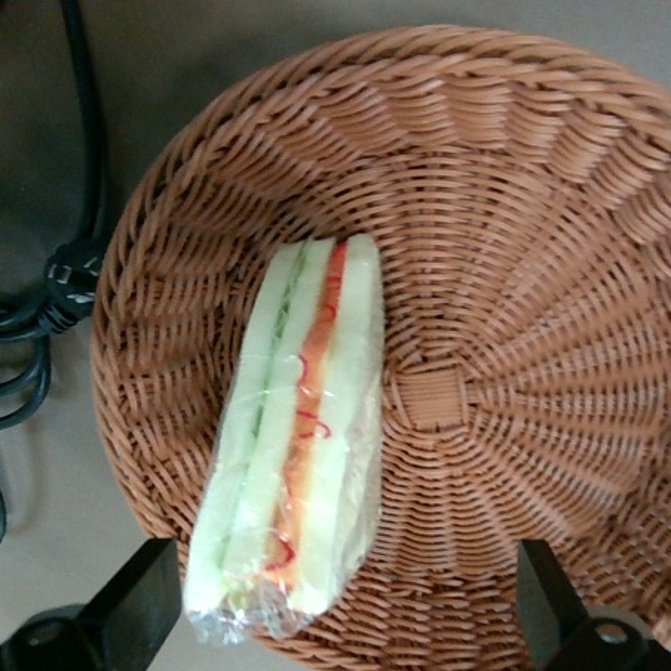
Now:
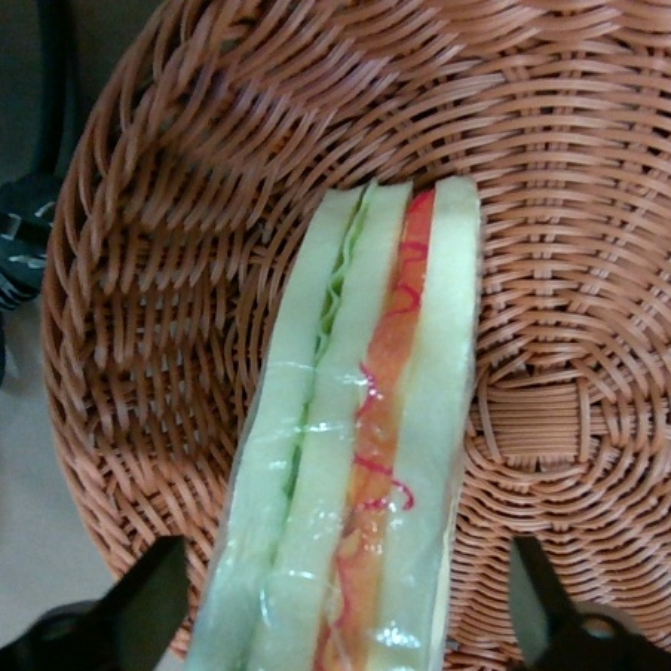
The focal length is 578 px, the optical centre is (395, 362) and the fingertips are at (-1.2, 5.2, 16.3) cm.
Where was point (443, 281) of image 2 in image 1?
[351, 300]
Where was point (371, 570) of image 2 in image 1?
[303, 471]
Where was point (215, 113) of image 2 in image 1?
[205, 200]
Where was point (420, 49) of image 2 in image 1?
[336, 153]
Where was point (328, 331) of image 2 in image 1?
[280, 336]
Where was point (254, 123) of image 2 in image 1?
[230, 204]
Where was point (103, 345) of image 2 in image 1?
[131, 352]
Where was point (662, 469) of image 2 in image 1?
[519, 426]
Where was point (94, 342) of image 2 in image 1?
[126, 350]
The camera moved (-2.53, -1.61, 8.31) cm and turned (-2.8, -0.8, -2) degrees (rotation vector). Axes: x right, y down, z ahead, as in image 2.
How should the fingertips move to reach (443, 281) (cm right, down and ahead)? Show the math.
Same point in image 1: (351, 300)
Lens distortion: small
With the camera's turn undone = (351, 300) rotated by (2.8, 0.8, 2) degrees = (362, 270)
Parallax in x = 362 - 443 = -81 px
Pixels from centre = 362 - 395 = -33 px
Depth = (focal length · move right - pixels from centre · move ahead) / parallax = (578 · (-2.53) - (-33) · 8.31) / (-81) = (-1462.34 - (-274.23)) / (-81) = -1188.11 / (-81) = 14.7 cm
Right of the camera = (x - centre x) · depth / focal length = (443 - 395) · 14.7 / 578 = 1.2 cm
Down from the camera = (y - centre y) · depth / focal length = (281 - 362) · 14.7 / 578 = -2.1 cm
Offset = (right, down, depth) - fingertips = (1.2, -2.1, 14.7) - (-1.2, 5.2, 16.3) = (2.4, -7.3, -1.6) cm
Between the fingers? no
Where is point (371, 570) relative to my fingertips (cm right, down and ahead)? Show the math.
Same point in image 1: (303, 471)
Lens distortion: small
With the camera's turn undone = (303, 471) rotated by (2.8, 0.8, 2) degrees = (309, 439)
Parallax in y = 439 - 570 = -131 px
Pixels from centre = 439 - 362 = 77 px
Depth = (focal length · move down - pixels from centre · move ahead) / parallax = (578 · (-1.61) - 77 · 8.31) / (-131) = (-930.58 - 639.87) / (-131) = -1570.45 / (-131) = 12.0 cm
Right of the camera = (x - centre x) · depth / focal length = (371 - 395) · 12.0 / 578 = -0.5 cm
Down from the camera = (y - centre y) · depth / focal length = (570 - 362) · 12.0 / 578 = 4.3 cm
Offset = (right, down, depth) - fingertips = (-0.5, 4.3, 12.0) - (-1.2, 5.2, 16.3) = (0.7, -0.9, -4.3) cm
Between the fingers? maybe
